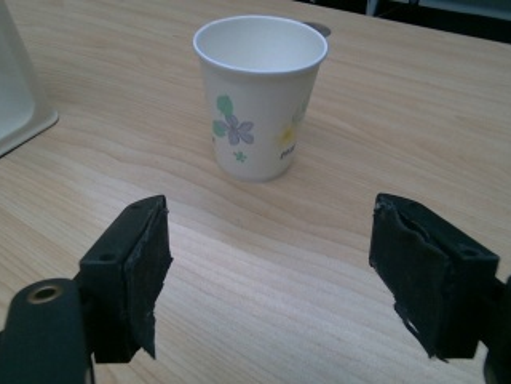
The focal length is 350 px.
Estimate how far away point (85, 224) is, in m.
0.200
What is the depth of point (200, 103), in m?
0.292
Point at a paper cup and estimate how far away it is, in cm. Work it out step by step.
Position in the image: (261, 96)
Endpoints: (203, 78), (305, 111)
Size in the image = sqrt((305 - 203)^2 + (111 - 78)^2) = 107 px
Actual size: about 5.9 cm
Depth = focal length * actual size / size in the image = 350 * 5.9 / 107 = 19.3 cm
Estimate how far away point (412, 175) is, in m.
0.238
